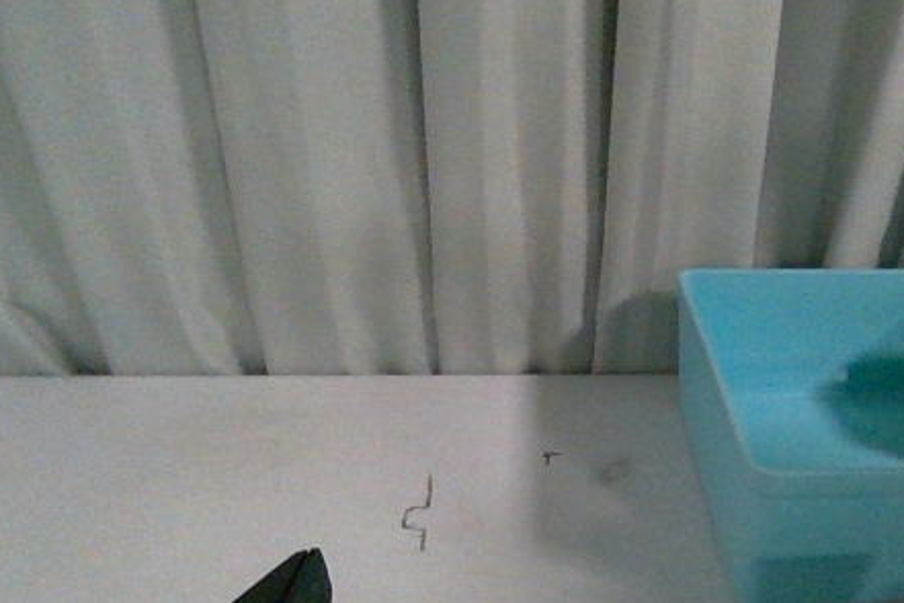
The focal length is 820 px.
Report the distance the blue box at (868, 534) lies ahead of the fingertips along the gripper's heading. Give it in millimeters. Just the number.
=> 230
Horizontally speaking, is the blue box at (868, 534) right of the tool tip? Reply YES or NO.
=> YES
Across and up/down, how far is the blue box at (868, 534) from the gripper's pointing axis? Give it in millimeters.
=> right by 137 / down by 191
